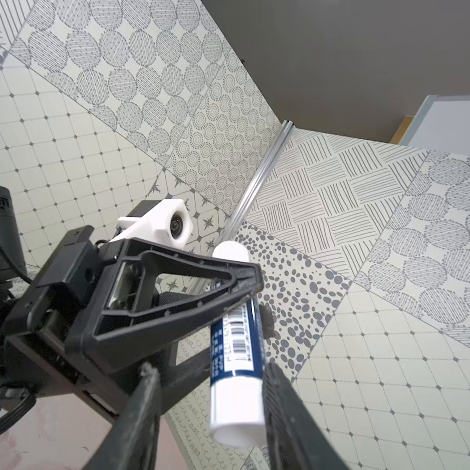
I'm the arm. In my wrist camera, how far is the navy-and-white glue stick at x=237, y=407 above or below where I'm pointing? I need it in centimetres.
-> 0.5cm down.
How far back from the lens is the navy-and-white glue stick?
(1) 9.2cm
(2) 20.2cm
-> 1
